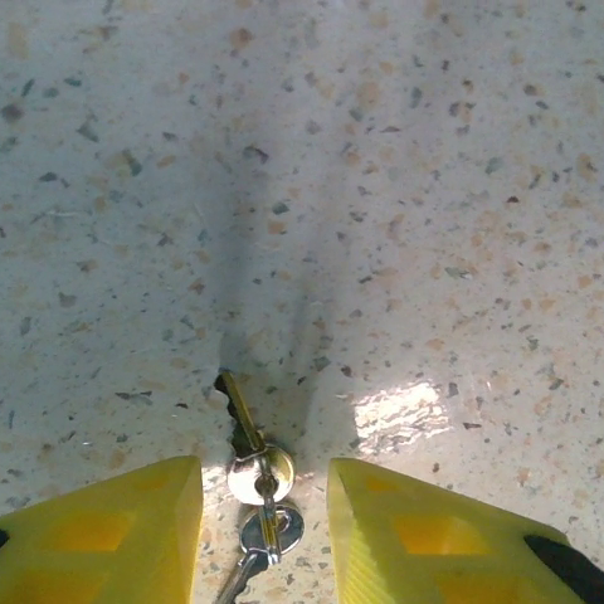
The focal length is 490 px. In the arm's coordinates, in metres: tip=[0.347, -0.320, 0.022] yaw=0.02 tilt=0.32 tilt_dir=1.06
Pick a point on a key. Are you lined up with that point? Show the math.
Key: pixel (258, 467)
Going straight down, the gripper lands at: (258, 461)
Error right in the picture ≈ 0.000 m
Error up in the picture ≈ -0.001 m
Picture right, in the arm's axes = (cos(yaw), sin(yaw)) = (cos(0.02), sin(0.02)) = (1.000, 0.020)
Picture up, in the arm's axes = (-sin(yaw), cos(yaw)) = (-0.020, 1.000)
Move = error right × picture right + error up × picture up = 0.000 × (1.000, 0.020) + (-0.001) × (-0.020, 1.000) = (0.000, -0.001) m
Goal = tip + move = (0.347, -0.320) + (0.000, -0.001) = (0.347, -0.321) m
Distance to move = √(0.000² + (-0.001)²) = 0.001 m
Lined up (within 0.02 m)? 0.001 < 0.02, so yes
